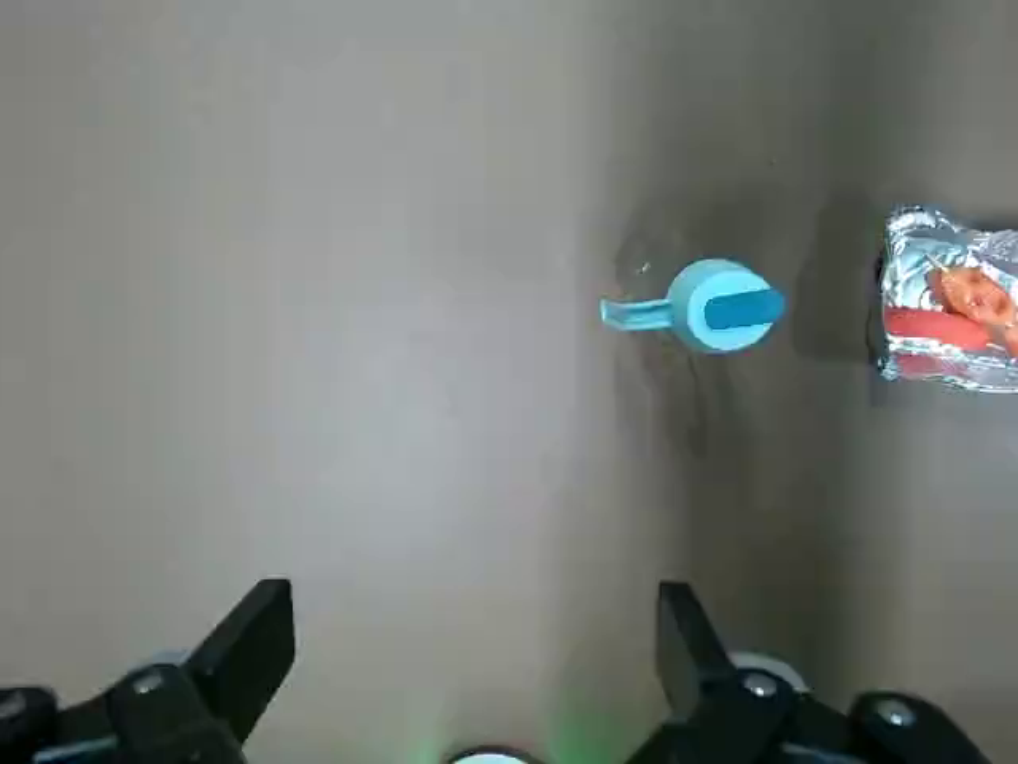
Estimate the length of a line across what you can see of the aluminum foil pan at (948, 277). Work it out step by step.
Real size ≈ 15.5 cm
Edge pixels: (947, 383), (950, 221)
Size in pixels = √((950 − 947)² + (383 − 221)²) = 162 px
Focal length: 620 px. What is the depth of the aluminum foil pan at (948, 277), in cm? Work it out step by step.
Depth = focal length × real size ÷ size in pixels = 620 × 15.5 ÷ 162 = 59.3 cm
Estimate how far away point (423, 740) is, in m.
0.709
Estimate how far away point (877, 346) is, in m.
0.603
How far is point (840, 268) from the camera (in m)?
0.591
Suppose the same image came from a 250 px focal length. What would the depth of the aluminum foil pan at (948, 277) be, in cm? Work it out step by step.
Depth = focal length × real size ÷ size in pixels = 250 × 15.5 ÷ 162 = 23.9 cm
